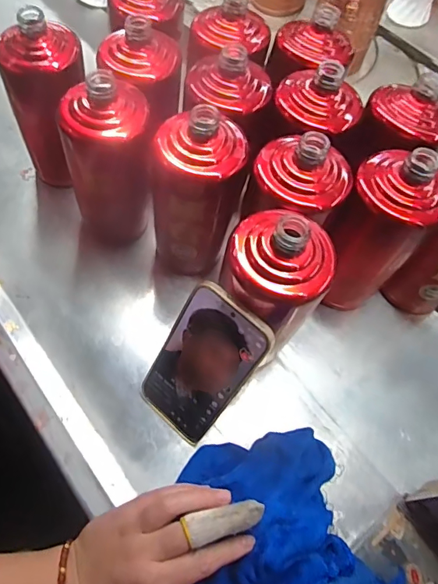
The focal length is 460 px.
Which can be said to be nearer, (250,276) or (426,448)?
(250,276)

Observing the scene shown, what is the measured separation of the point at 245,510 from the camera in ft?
1.17

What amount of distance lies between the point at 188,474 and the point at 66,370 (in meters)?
0.16

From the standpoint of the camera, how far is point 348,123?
442 millimetres

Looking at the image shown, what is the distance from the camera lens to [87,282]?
50.7 cm

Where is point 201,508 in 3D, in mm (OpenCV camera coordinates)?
(-15, 165, 358)

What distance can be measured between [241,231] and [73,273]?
237 mm

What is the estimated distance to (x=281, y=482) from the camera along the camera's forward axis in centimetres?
40.3

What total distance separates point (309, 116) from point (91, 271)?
28.1cm

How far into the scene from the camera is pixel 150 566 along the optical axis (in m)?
0.34

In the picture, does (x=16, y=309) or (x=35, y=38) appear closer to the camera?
(x=35, y=38)

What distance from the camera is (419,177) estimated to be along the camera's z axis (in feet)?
1.25

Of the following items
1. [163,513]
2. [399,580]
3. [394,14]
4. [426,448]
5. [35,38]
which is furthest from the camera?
[394,14]

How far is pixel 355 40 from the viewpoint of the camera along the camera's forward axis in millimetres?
609

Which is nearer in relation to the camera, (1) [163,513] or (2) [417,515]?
(1) [163,513]

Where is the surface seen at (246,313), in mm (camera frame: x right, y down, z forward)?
(20, 16, 353)

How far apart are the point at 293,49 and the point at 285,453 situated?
0.40 meters

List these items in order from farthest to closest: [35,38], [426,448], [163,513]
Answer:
[426,448], [35,38], [163,513]

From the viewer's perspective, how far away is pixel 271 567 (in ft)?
1.19

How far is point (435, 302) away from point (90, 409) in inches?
15.02

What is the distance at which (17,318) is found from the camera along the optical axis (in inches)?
18.96

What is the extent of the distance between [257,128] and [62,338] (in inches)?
11.38

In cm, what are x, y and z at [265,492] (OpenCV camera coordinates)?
(3.7, 16.6, 39.2)
